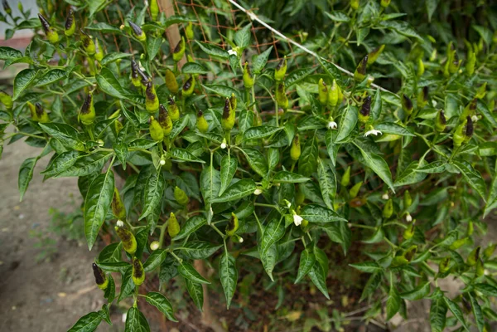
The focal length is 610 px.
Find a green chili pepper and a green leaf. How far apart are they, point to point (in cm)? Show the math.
Green chili pepper: pixel (87, 110), depth: about 54.1 cm
Green leaf: pixel (98, 205), depth: about 52.5 cm
Difference across the image: about 8.4 cm
Depth difference = 54.1 - 52.5 = 1.6 cm
Distance = sqrt(difference across the image^2 + depth difference^2) = sqrt(8.4^2 + 1.6^2) = 8.6 cm
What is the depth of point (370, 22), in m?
0.720
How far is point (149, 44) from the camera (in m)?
0.632
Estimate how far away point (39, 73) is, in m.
0.605
